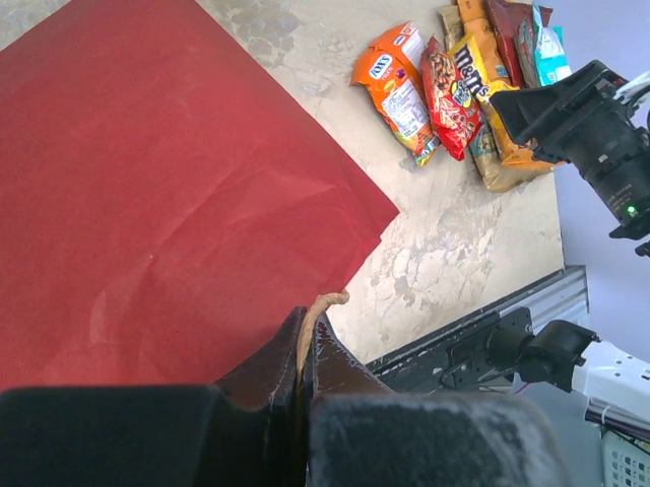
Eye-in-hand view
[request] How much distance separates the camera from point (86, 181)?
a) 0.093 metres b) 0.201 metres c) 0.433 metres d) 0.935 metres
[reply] b
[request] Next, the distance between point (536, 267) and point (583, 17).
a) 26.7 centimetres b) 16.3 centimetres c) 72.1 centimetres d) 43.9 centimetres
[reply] d
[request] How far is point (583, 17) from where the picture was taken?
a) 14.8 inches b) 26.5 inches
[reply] b
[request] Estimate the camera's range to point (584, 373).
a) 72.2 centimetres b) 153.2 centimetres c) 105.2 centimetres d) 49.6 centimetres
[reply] d
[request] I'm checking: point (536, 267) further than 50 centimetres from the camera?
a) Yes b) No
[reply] a
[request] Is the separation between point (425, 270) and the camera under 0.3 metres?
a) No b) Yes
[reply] a
